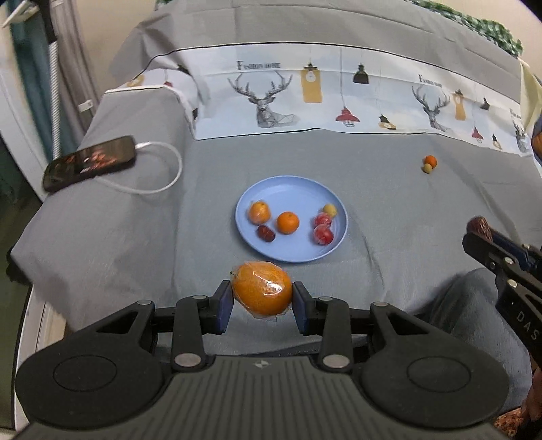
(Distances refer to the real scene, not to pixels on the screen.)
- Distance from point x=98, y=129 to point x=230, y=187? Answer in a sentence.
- It's about 0.311 m.
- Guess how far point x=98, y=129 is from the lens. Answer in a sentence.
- The camera is 0.396 m from point x=98, y=129.
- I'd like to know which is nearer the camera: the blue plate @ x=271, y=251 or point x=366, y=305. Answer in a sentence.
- The closer one is point x=366, y=305.
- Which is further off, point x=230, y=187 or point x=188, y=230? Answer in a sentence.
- It would be point x=230, y=187.
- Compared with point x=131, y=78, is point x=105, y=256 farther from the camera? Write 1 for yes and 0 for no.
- 0
